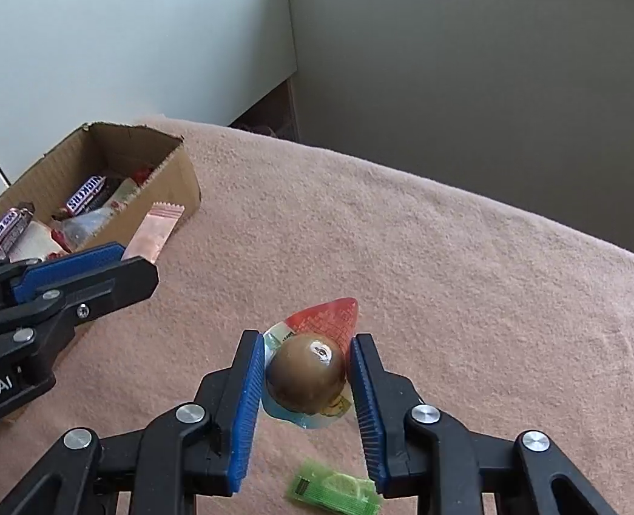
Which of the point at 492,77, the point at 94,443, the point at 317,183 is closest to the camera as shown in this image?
the point at 94,443

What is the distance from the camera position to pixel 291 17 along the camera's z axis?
0.658 metres

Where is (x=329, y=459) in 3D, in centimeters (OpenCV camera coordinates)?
(0.8, 10.8, 17.9)

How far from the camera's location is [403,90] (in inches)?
26.57

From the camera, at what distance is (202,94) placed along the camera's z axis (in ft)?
1.805

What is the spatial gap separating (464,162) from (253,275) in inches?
24.44

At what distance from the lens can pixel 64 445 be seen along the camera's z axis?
0.059m

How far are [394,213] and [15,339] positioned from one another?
26.1 centimetres

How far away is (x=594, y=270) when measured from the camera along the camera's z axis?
0.773 feet

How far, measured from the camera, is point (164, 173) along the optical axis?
0.251 metres

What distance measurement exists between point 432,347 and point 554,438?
100 mm

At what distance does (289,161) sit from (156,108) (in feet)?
0.922

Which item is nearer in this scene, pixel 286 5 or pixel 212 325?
pixel 212 325

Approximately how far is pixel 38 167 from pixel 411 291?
0.359 meters

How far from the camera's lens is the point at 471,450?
0.066 metres

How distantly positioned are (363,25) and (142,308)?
2.085ft

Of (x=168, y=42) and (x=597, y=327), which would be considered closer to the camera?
(x=597, y=327)

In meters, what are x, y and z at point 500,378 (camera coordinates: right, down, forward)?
(0.111, 0.074, 0.198)

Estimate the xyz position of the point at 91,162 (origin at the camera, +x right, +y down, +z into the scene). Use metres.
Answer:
(-0.243, -0.102, 0.343)

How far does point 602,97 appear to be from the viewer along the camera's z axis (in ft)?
1.526

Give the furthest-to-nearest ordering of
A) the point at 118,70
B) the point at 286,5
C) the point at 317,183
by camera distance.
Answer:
the point at 286,5, the point at 118,70, the point at 317,183

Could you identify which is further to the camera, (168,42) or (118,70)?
(168,42)

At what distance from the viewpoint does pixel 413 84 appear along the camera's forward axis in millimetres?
655
